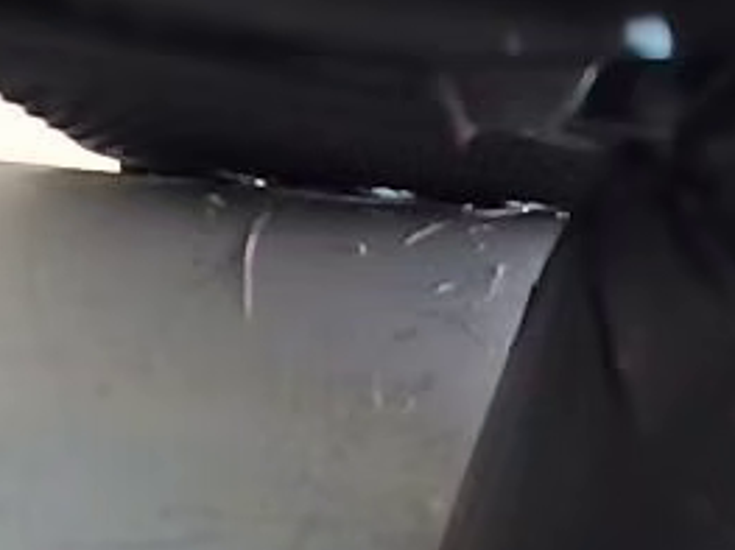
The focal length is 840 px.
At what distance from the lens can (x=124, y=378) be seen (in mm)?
74

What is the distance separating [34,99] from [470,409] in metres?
0.040

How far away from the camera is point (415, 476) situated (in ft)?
0.229

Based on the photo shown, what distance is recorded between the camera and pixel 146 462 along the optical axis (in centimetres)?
7.2

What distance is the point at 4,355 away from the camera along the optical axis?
0.076 metres

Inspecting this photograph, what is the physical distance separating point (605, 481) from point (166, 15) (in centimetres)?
3.6

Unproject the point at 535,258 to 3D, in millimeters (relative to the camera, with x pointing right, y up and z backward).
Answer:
(15, 1, -75)

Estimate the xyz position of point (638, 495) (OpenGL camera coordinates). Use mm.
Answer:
(16, -13, -47)

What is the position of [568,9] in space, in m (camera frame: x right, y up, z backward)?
(0.011, 0.014, -0.046)

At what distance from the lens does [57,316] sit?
7.7 centimetres

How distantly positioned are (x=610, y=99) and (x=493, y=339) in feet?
0.083

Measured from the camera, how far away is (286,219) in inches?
3.11

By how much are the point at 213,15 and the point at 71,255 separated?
0.116 feet

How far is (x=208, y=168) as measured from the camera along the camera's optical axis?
83 millimetres

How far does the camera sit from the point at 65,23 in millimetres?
54

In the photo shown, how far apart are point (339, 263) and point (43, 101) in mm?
25

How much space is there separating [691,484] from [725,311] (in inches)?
0.41

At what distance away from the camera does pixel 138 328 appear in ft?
0.247
